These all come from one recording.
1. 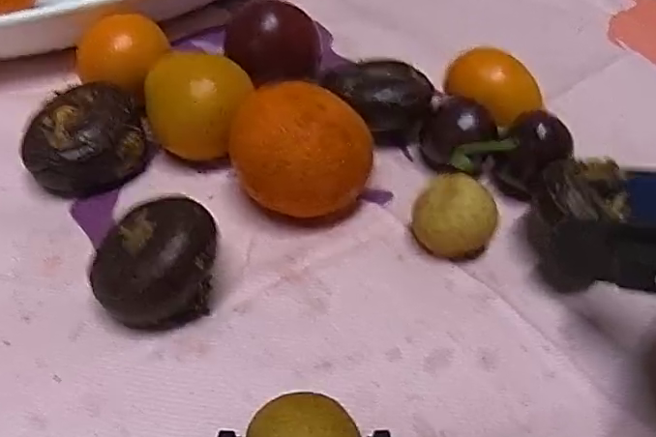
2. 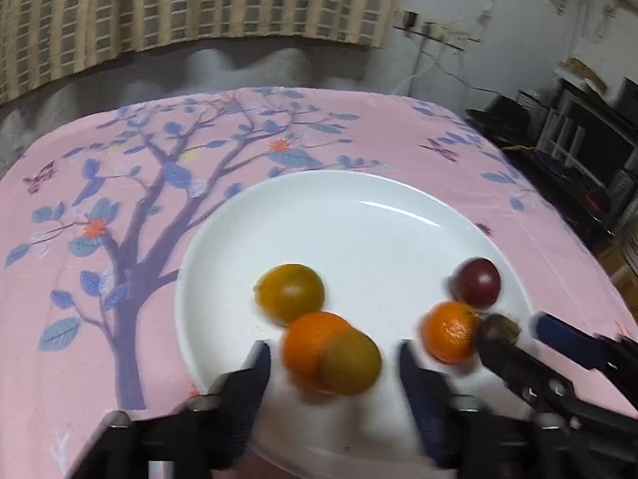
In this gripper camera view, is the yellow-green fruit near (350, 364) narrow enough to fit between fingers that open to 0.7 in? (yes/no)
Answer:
no
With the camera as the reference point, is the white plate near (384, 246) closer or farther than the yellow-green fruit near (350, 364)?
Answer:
farther
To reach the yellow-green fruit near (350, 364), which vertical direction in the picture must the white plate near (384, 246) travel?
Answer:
down
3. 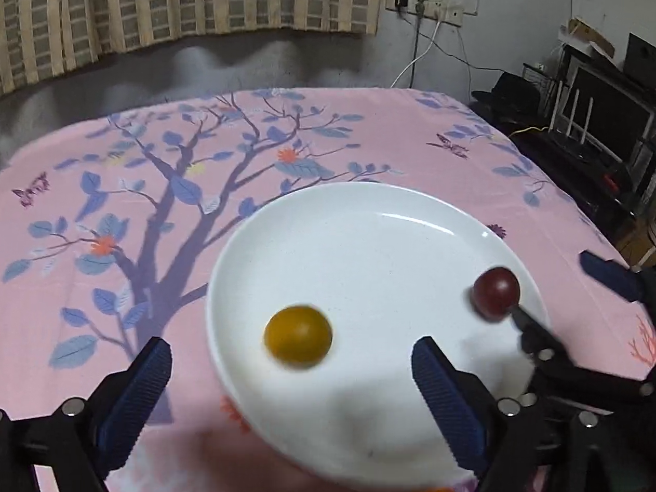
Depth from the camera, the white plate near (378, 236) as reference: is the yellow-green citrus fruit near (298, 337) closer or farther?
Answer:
closer
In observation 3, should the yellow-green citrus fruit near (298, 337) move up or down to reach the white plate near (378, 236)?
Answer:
up
